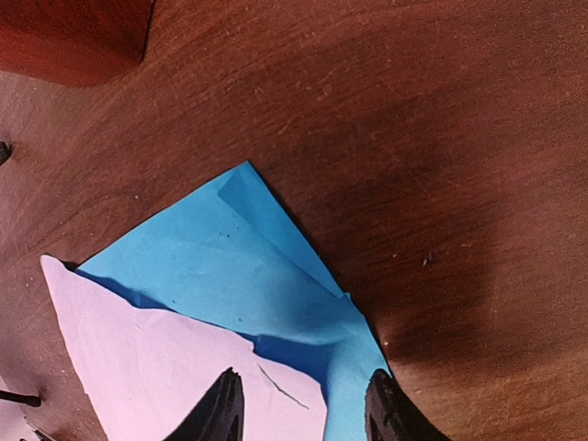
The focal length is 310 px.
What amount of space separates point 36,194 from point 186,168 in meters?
0.15

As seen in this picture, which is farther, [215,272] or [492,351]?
[215,272]

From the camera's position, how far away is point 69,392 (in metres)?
0.23

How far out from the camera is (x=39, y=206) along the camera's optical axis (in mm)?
163

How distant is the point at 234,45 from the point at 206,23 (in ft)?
0.06

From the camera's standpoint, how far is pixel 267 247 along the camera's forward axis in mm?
107

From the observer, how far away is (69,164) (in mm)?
140

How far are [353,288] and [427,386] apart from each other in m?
0.05

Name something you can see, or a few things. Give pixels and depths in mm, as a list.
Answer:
- cyan sheet (239,258): 112 mm

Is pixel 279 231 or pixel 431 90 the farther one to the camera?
pixel 279 231

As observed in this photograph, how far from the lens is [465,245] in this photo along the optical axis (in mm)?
86

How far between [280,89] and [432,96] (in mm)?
47

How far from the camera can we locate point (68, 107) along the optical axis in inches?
5.24

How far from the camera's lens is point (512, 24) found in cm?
6.6

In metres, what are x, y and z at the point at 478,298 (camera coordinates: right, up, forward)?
(0.058, -0.026, 0.087)

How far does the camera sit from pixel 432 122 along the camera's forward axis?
3.23 inches

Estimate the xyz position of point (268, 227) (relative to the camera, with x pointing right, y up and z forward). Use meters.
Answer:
(-0.010, -0.003, 0.105)

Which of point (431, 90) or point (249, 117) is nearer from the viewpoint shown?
point (431, 90)
